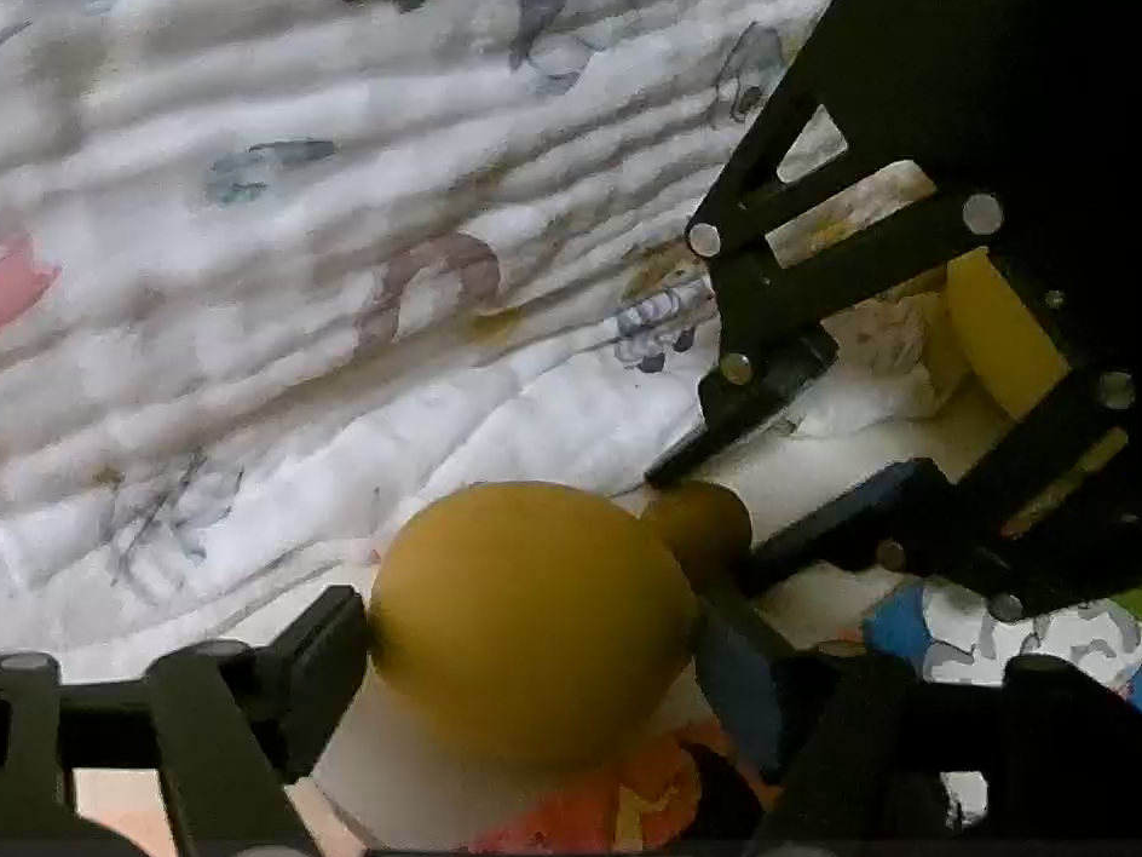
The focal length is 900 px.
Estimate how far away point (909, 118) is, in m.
0.135
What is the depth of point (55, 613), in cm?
16.1
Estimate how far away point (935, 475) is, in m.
0.169
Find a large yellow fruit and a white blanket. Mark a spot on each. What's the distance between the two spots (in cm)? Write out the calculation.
Large yellow fruit: pixel (529, 614), depth ~ 14.4 cm
White blanket: pixel (173, 107), depth ~ 13.4 cm
Offset in the image plane ~ 10.2 cm
Depth offset = 14.4 - 13.4 = 1.0 cm
Total distance = sqrt(offset in the image plane**2 + depth offset**2) = sqrt(10.2**2 + 1.0**2) = 10.2 cm
